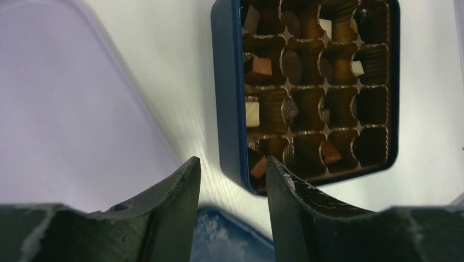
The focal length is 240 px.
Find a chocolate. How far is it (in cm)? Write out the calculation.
Pixel: (292, 67)
Endpoints: (290, 50), (294, 85)
Size in pixels = sqrt((294 - 290)**2 + (85 - 50)**2) = 35 px
Physical size ~ 3.2 cm
Depth = focal length * physical size / size in pixels = 240 * 3.2 / 35 = 21.9 cm
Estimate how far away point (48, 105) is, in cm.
17.5
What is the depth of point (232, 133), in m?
0.191
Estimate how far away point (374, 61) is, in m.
0.253
